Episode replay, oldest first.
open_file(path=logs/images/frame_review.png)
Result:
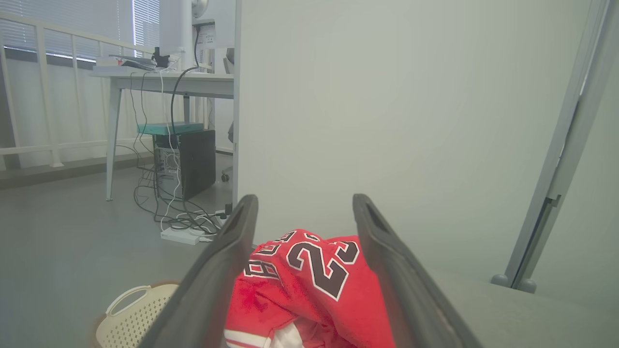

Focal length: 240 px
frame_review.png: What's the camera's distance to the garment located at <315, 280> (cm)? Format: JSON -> {"result_cm": 26.1}
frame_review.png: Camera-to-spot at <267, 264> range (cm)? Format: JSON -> {"result_cm": 29.6}
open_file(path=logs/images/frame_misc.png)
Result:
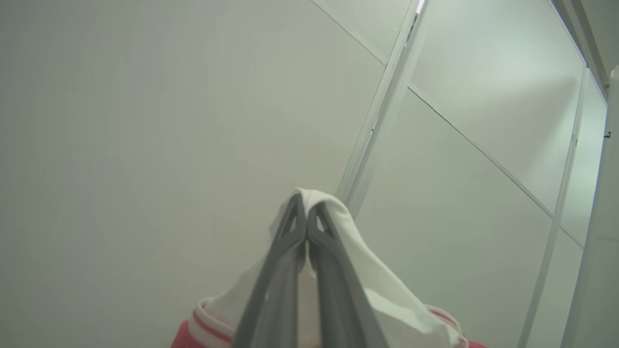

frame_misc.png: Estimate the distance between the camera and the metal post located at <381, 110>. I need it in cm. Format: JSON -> {"result_cm": 53.0}
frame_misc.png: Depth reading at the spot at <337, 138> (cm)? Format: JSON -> {"result_cm": 49.7}
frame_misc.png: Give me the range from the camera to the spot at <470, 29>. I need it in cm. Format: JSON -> {"result_cm": 63.7}
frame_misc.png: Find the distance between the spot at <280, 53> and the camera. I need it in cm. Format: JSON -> {"result_cm": 42.7}
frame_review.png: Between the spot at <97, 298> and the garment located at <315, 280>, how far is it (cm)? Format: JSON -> {"result_cm": 98.5}
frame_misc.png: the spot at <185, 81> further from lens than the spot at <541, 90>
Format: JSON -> {"result": false}
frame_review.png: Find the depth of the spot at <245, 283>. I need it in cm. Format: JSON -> {"result_cm": 28.7}
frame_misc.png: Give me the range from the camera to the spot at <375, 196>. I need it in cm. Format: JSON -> {"result_cm": 54.5}
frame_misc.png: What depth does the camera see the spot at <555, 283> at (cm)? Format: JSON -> {"result_cm": 88.1}
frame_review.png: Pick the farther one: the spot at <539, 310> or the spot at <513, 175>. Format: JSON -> {"result": "spot at <513, 175>"}
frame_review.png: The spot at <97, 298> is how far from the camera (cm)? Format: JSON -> {"result_cm": 80.9}
